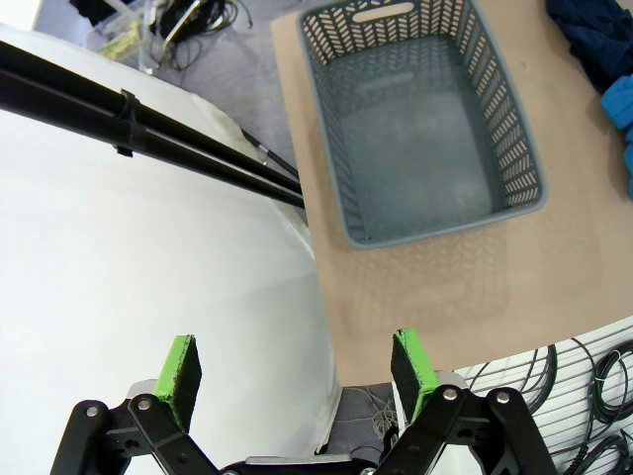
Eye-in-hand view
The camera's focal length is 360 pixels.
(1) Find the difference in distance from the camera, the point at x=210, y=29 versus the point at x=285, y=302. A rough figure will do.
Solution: 596mm.
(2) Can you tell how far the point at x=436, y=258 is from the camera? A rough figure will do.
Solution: 465mm.
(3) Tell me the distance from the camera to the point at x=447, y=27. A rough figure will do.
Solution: 432mm.
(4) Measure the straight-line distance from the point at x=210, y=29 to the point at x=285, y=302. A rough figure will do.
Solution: 1477mm.
